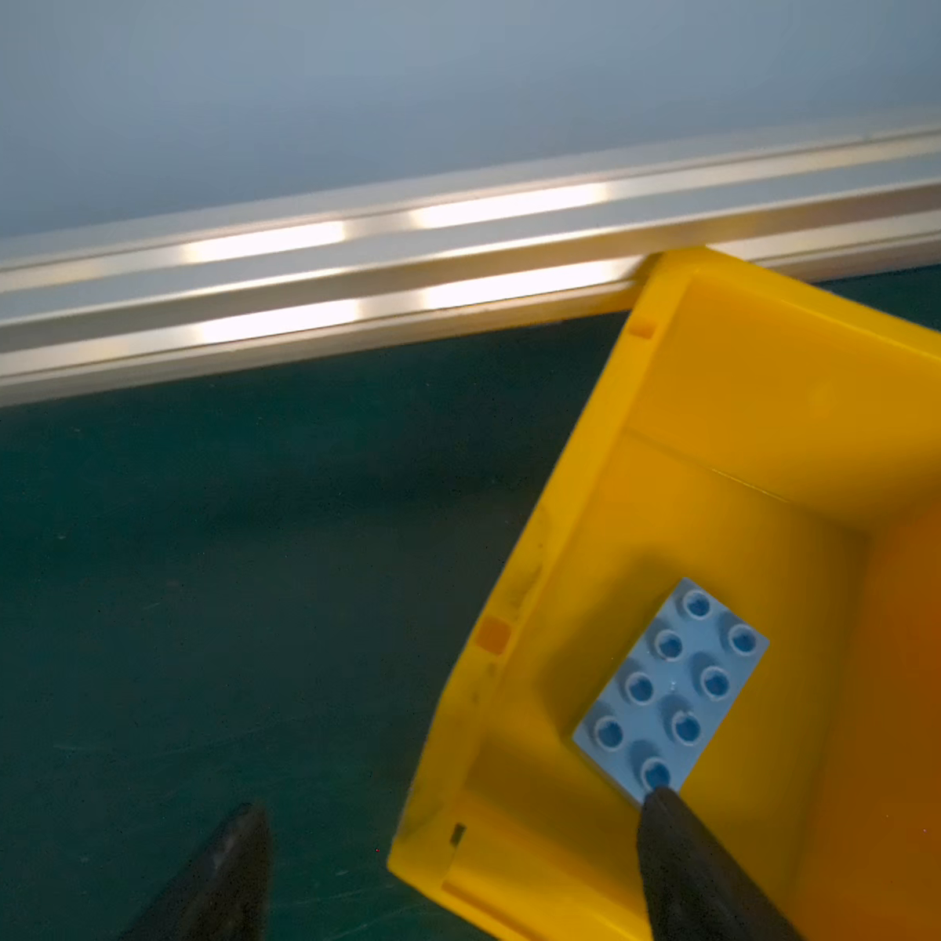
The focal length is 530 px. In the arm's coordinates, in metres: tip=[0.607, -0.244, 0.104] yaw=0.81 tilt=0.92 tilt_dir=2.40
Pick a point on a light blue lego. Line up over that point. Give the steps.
Light blue lego: at (672, 688)
Going straight down, the gripper lands at: (441, 817)
Gap right in the image ≈ 0.069 m
Gap up in the image ≈ 0.029 m
Image right, in the arm's axes = (cos(yaw), sin(yaw)) = (cos(0.81), sin(0.81)) = (0.689, 0.724)
Image up, in the arm's axes = (-sin(yaw), cos(yaw)) = (-0.724, 0.689)
Move = gap right * image right + gap up * image up = 0.069 * (0.689, 0.724) + 0.029 * (-0.724, 0.689) = (0.027, 0.070) m
Goal = tip + move = (0.607, -0.244) + (0.027, 0.070) = (0.634, -0.174) m
Distance to move = sqrt(0.027^2 + 0.070^2) = 0.075 m
Lined up to begin with (within 0.02 m)? 0.075 >= 0.02, so no
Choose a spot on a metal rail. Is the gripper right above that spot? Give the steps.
Metal rail: at (434, 269)
Going straight down, the gripper lands at: (441, 817)
Gap right in the image ≈ -0.001 m
Gap up in the image ≈ 0.144 m
Image right, in the arm's axes = (cos(yaw), sin(yaw)) = (cos(0.81), sin(0.81)) = (0.689, 0.724)
Image up, in the arm's axes = (-sin(yaw), cos(yaw)) = (-0.724, 0.689)
Move = gap right * image right + gap up * image up = -0.001 * (0.689, 0.724) + 0.144 * (-0.724, 0.689) = (-0.105, 0.098) m
Goal = tip + move = (0.607, -0.244) + (-0.105, 0.098) = (0.502, -0.146) m
Distance to move = sqrt((-0.105)^2 + 0.098^2) = 0.144 m
Lined up (within 0.02 m)? 0.144 >= 0.02, so no
